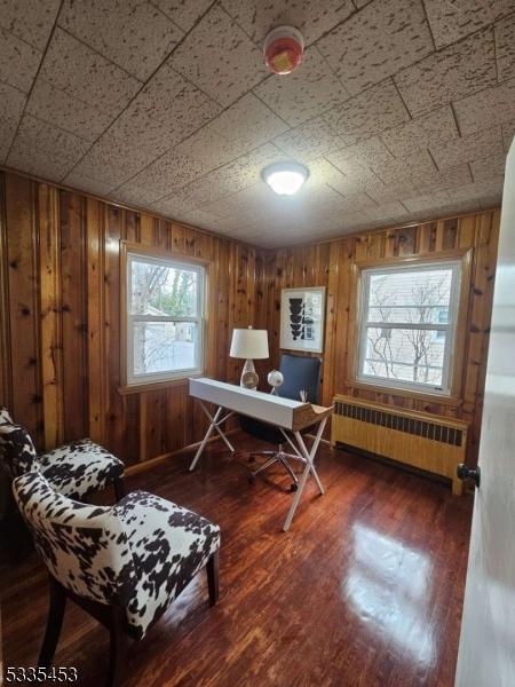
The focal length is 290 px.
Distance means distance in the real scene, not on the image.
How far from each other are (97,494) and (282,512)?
1.42m

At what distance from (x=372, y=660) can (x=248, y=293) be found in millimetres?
3142

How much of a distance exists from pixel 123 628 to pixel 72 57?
2052 millimetres

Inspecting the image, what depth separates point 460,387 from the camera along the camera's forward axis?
8.07 feet

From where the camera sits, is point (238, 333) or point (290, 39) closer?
point (290, 39)

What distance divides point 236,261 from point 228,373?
1.33m

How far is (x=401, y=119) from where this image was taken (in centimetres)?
133

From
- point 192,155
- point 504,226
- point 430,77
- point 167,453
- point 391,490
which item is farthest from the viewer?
point 167,453

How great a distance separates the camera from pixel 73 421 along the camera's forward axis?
2.26 m

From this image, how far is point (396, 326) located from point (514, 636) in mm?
2657

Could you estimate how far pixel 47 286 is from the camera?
2084 millimetres

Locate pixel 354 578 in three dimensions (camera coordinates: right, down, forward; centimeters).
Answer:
(53, 128, 157)

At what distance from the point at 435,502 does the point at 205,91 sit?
9.87 ft

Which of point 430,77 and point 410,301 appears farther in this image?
point 410,301

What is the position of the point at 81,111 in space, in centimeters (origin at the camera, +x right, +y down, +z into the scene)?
(-81, -107, 133)

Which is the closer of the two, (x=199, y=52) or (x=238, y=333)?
(x=199, y=52)

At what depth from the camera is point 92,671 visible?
1.13 m

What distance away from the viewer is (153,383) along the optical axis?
8.95 feet

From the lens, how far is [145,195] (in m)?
2.24

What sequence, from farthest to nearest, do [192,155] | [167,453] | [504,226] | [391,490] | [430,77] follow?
[167,453]
[391,490]
[192,155]
[430,77]
[504,226]

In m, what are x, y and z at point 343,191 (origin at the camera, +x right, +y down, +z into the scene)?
(0.63, -1.10, 2.09)

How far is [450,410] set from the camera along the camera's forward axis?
251 centimetres

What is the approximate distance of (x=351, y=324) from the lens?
3057mm
